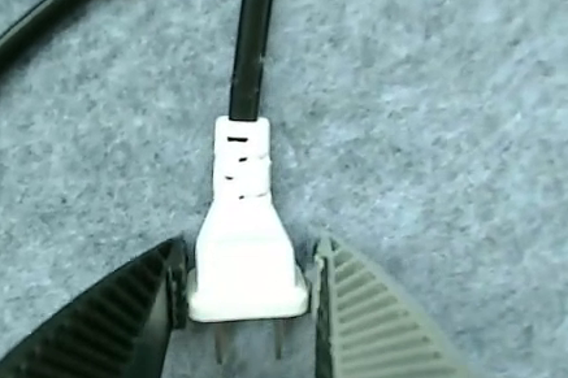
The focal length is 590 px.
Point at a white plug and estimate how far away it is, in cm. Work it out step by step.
Position in the image: (246, 277)
Edges: (247, 122), (247, 318)
Apparent size = 318 - 122 = 196 px
Physical size ~ 3.8 cm
Depth = focal length * physical size / apparent size = 590 * 3.8 / 196 = 11.4 cm
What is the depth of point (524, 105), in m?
0.11
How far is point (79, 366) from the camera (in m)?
0.09
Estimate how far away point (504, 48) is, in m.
0.11
